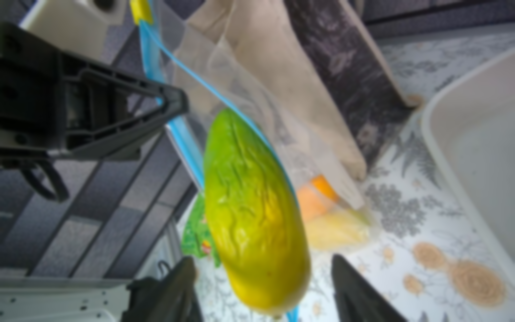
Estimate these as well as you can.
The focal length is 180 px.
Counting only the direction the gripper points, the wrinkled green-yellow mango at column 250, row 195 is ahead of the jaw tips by 0.016 m.
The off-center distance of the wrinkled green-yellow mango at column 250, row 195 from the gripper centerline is 0.006 m to the left.
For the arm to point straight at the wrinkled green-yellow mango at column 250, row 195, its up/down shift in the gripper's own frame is 0.030 m up.
